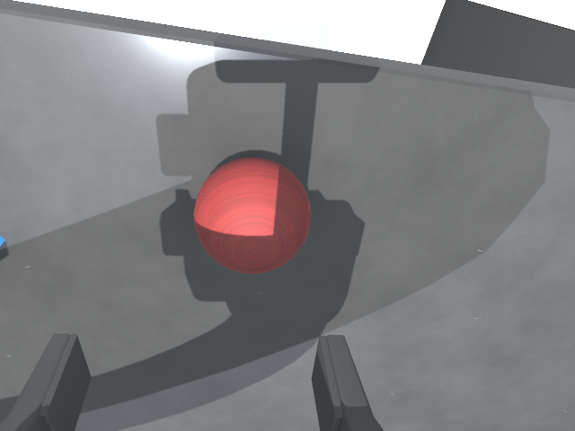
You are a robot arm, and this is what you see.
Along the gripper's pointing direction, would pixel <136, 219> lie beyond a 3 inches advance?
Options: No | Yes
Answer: Yes
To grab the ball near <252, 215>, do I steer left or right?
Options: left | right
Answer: right
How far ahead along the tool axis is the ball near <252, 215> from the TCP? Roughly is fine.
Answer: 4 inches
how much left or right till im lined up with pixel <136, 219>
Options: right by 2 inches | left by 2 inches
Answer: left by 2 inches
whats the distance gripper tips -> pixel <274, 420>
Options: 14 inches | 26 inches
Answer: 14 inches
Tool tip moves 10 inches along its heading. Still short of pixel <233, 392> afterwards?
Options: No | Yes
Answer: No
